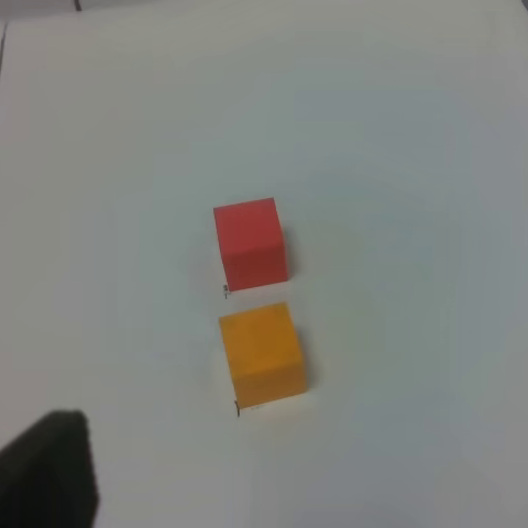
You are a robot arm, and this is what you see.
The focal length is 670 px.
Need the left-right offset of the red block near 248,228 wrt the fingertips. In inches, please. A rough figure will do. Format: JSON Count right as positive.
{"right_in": -1}

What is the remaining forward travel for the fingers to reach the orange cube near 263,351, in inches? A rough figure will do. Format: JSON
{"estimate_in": 9}

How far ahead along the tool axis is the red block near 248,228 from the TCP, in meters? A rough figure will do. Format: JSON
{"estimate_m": 0.30}

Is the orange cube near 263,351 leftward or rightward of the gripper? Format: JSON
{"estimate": "left"}

